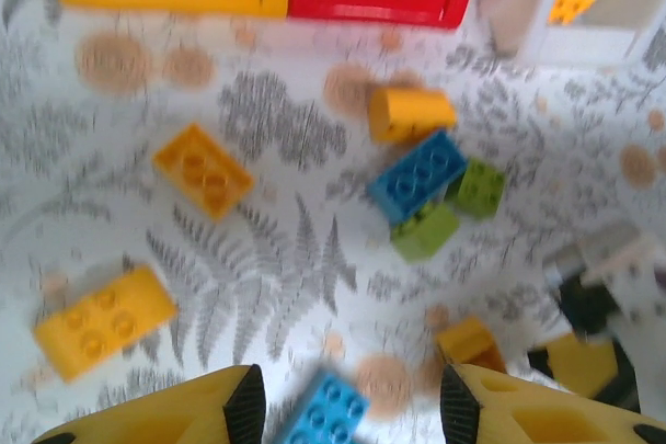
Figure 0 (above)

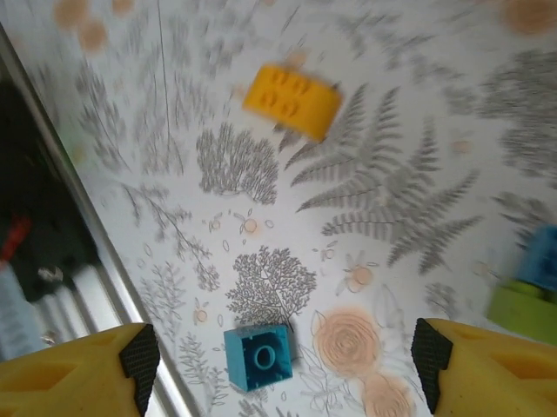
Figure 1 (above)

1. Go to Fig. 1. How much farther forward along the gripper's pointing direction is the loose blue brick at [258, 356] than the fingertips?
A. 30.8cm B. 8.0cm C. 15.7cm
B
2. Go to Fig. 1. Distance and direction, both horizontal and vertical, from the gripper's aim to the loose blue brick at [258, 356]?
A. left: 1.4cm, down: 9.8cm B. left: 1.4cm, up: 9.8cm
A
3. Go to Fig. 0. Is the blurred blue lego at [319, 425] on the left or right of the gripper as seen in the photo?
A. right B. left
B
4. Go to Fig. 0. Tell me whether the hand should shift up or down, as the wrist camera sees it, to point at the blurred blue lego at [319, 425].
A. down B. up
A
